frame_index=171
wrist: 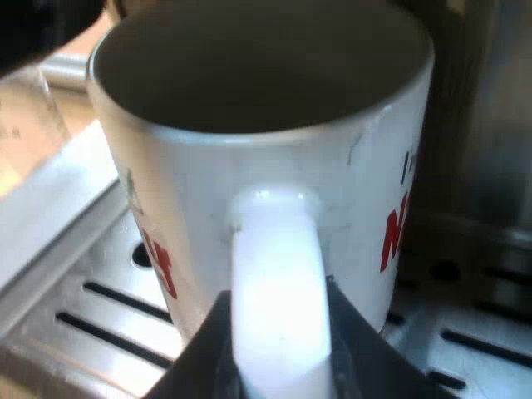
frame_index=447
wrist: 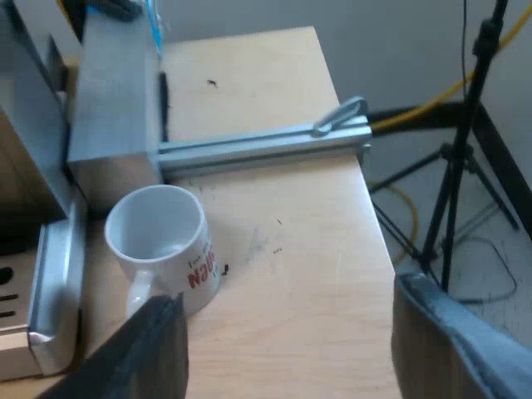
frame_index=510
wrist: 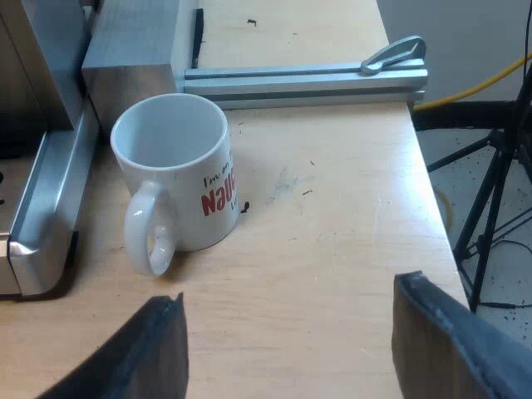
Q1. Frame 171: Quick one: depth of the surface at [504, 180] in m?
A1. 0.175 metres

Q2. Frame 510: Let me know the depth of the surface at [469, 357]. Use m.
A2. 0.083 metres

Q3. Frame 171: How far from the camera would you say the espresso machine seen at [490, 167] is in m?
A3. 0.173 metres

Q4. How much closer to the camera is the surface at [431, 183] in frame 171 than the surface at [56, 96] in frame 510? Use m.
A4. 0.214 metres

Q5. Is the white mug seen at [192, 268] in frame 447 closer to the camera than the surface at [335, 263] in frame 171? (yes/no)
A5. no

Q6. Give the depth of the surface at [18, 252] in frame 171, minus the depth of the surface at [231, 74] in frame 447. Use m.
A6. -0.467 metres

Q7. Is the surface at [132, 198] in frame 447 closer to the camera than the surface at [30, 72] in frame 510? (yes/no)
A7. no

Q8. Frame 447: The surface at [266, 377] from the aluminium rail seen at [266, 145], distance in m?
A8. 0.251 metres

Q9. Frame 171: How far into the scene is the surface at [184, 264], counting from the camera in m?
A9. 0.125 metres

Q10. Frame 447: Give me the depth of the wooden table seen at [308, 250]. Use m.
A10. 0.513 metres

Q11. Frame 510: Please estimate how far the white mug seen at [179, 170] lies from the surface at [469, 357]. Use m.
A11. 0.276 metres

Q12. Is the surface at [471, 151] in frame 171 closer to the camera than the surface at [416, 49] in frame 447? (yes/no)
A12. yes

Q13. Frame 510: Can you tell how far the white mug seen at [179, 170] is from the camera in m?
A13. 0.337 metres

